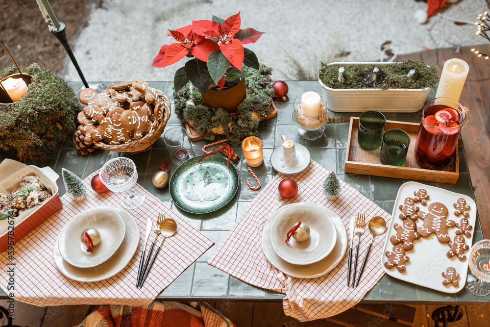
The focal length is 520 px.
### What distance is the wicker basket of cookies from the camera at? Roughly is fine. Tell me briefly.
About 1.7 m from the camera.

### What distance is the wooden serving tray at <410, 166> from the camera at? Roughly is fine. Tell me briefly.
About 1.7 m from the camera.

### What distance is the white planter box with moss from the camera at? Roughly is fine. Tell me briefly.
About 1.8 m from the camera.

